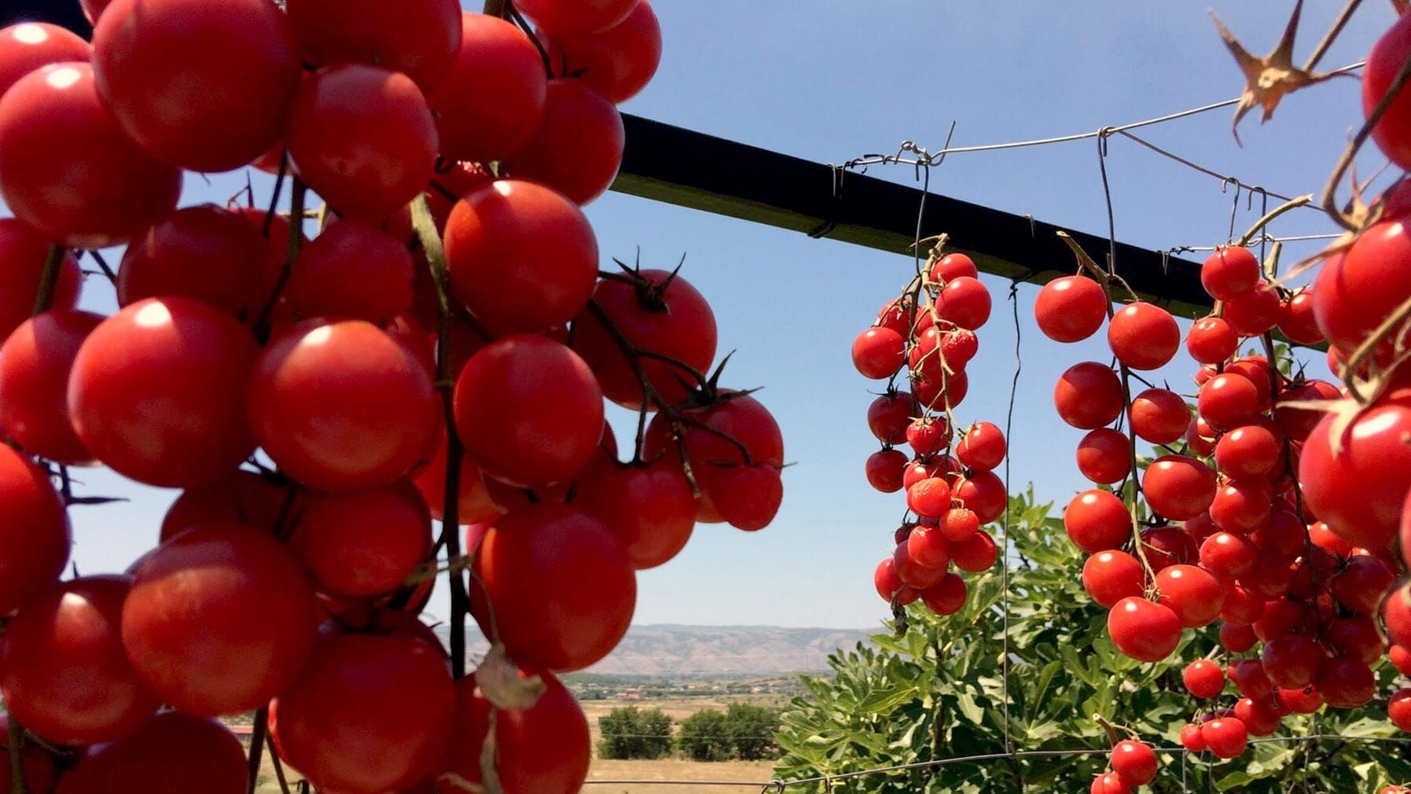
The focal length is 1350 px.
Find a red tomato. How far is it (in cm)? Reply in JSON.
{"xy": [219, 619], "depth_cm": 24.2}
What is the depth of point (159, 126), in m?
0.25
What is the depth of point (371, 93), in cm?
25.3
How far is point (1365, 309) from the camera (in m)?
0.24
